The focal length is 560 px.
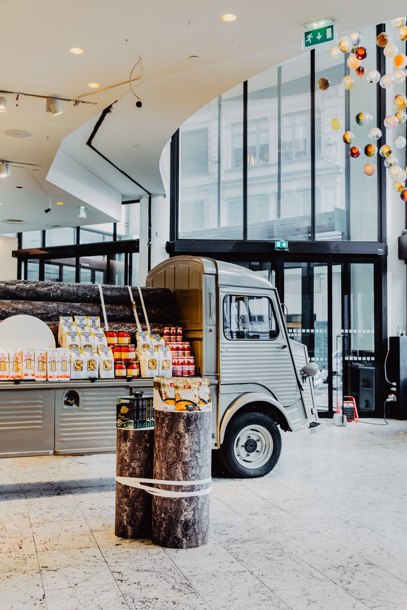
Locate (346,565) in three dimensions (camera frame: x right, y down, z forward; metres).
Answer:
(0.91, 1.65, 3.58)

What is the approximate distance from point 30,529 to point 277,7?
15.1 feet

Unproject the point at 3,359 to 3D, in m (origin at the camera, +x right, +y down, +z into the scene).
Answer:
(-1.72, 0.47, 4.85)

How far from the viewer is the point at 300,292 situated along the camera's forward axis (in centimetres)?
1067

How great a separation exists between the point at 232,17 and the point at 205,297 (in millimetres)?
2555

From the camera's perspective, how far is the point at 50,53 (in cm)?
531

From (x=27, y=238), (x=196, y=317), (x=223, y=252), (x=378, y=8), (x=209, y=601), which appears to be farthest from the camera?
(x=27, y=238)

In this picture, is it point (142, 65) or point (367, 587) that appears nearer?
point (367, 587)

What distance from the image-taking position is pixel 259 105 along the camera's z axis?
1115 centimetres

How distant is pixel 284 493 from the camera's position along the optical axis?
529 cm

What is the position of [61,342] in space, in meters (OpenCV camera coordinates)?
(-1.35, 0.35, 5.34)

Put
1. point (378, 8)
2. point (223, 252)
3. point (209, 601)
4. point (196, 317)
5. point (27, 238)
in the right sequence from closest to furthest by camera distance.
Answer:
point (209, 601)
point (378, 8)
point (196, 317)
point (223, 252)
point (27, 238)

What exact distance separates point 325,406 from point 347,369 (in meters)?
0.81

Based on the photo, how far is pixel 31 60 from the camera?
5.44 m

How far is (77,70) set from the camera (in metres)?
5.65

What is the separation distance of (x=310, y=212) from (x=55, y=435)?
7337 mm

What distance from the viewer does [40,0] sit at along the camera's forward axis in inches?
174

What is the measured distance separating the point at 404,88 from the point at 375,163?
1.51 metres

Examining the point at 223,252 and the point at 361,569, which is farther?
the point at 223,252

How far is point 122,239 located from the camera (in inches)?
473

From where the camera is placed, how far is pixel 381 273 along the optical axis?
10.6 metres

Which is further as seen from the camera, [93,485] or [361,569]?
[93,485]

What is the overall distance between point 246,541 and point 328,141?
28.8ft
